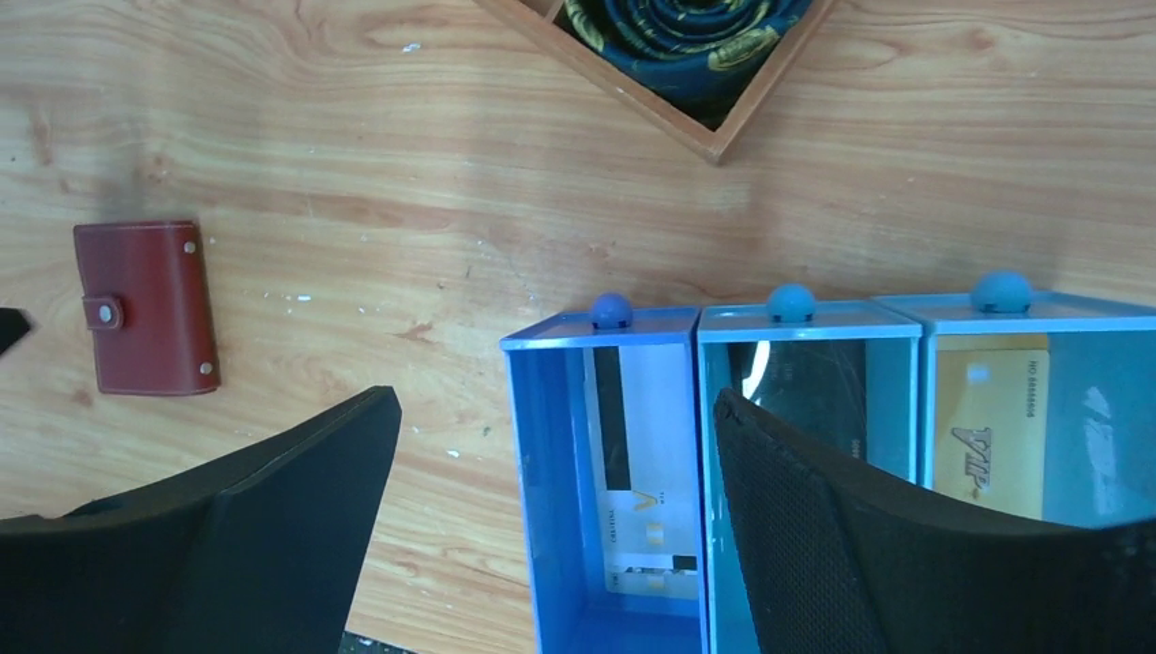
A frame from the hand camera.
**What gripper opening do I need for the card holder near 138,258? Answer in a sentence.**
The card holder near 138,258 measures 7.5 cm across.

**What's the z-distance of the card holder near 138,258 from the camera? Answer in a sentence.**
From the lens, the card holder near 138,258 is about 34.1 cm away.

